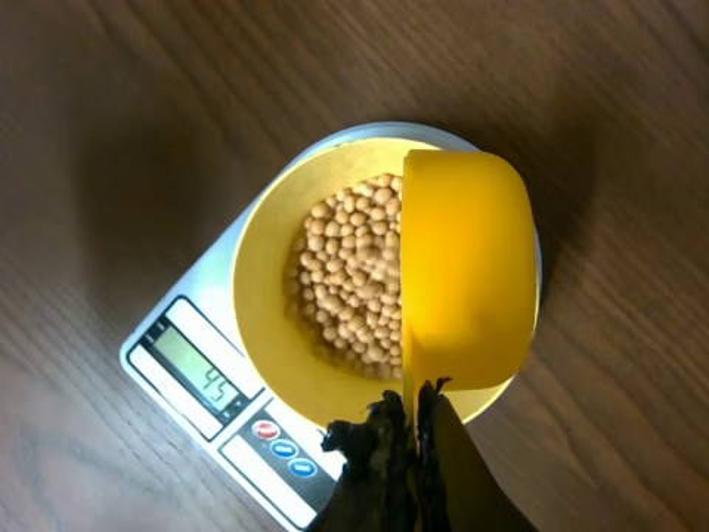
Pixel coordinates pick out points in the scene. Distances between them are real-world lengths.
How far does the spot at pixel 15,161 sit from the spot at pixel 180,353? No need to be exact. Use a full sentence.
The spot at pixel 180,353 and the spot at pixel 15,161 sit about 0.15m from each other.
Depth estimate for the spot at pixel 234,271, please. No need to be exact. Tell me briefly.
The depth at the spot at pixel 234,271 is 0.19m.
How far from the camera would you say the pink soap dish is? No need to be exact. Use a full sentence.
I can't find the pink soap dish in this picture.
Locate a yellow scoop and estimate the distance from the camera (m).
468,259, 0.11m
